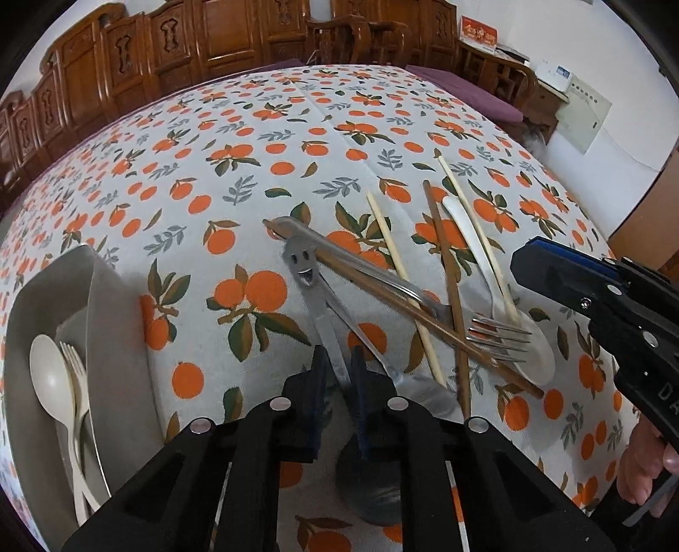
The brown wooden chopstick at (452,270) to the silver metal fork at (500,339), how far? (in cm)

That's roughly 5.5 centimeters.

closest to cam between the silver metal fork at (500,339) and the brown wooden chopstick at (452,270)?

The silver metal fork sits closer.

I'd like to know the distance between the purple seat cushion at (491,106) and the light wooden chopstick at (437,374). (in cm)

I get 100.7 centimeters.

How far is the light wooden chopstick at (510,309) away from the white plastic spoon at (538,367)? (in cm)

That's roughly 4.4 centimeters.

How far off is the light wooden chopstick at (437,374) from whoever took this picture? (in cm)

It's roughly 12.7 centimeters from the lens.

